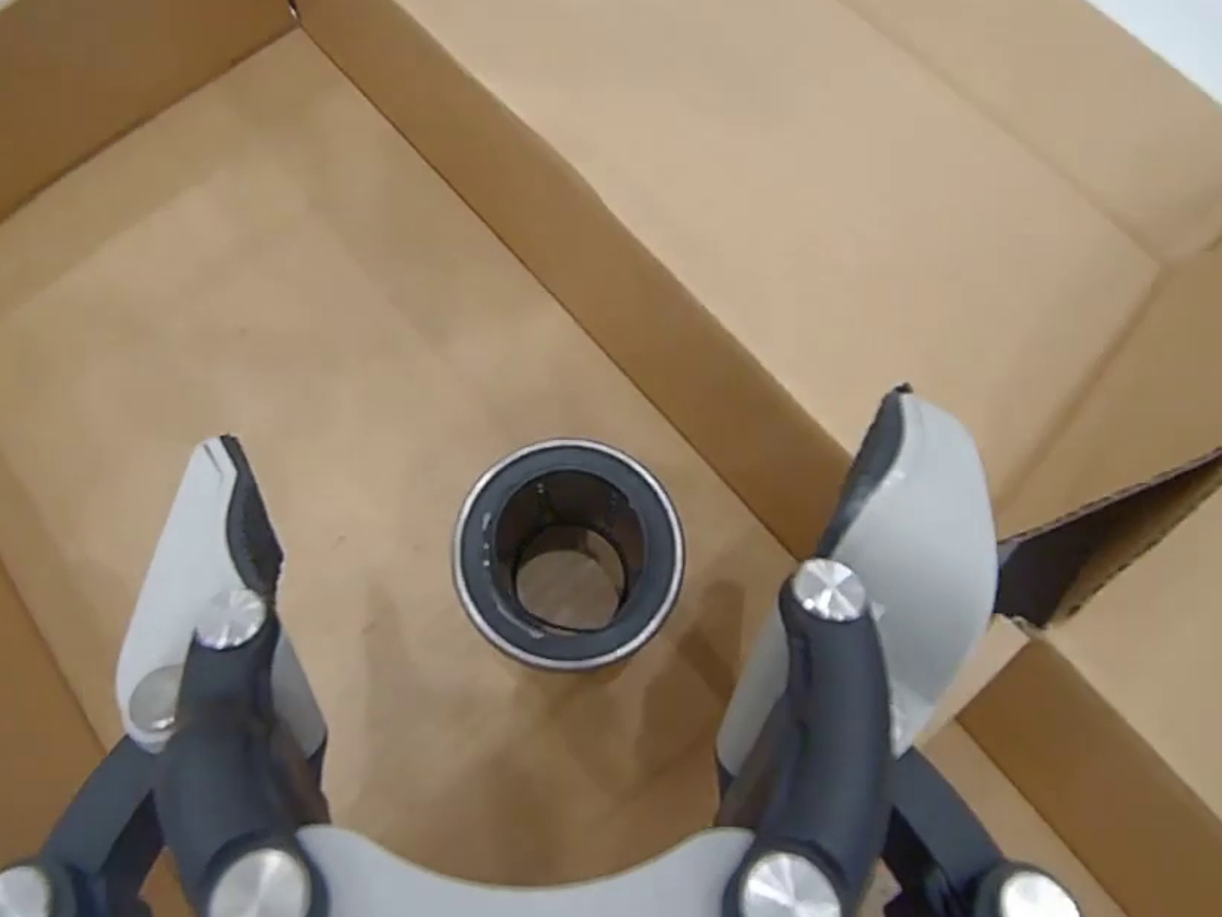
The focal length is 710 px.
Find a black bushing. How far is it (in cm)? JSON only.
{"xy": [553, 488], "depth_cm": 16.8}
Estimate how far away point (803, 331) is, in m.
0.176
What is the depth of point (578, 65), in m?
0.213
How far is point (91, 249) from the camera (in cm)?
26.2
